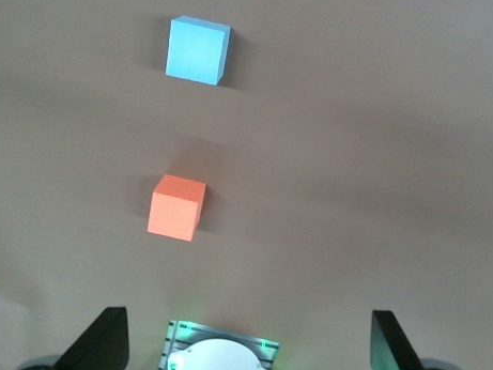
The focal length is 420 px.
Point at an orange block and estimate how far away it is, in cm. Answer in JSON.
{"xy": [178, 209], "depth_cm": 54.9}
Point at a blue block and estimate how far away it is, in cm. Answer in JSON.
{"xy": [197, 49], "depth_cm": 46.1}
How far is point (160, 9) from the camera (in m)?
0.50
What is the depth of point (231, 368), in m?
0.68
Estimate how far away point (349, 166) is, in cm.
58.4
